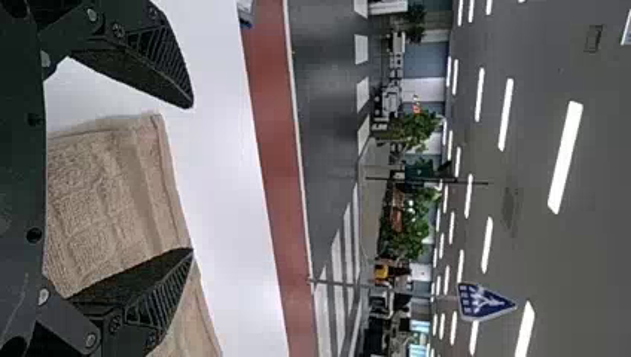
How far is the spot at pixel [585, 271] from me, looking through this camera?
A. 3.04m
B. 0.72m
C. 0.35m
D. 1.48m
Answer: A.
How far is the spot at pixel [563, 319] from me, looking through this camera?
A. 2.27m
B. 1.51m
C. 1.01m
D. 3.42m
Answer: D.
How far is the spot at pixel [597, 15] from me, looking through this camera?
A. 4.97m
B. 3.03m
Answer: B.
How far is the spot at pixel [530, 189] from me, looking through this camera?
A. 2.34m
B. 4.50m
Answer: B.
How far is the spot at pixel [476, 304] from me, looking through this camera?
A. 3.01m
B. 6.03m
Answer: A.
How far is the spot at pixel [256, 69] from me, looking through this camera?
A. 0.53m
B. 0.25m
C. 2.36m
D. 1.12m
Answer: C.
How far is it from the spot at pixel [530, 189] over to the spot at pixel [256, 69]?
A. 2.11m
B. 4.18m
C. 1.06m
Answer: B.
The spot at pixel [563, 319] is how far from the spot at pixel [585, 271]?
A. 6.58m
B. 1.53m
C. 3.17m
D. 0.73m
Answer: D.
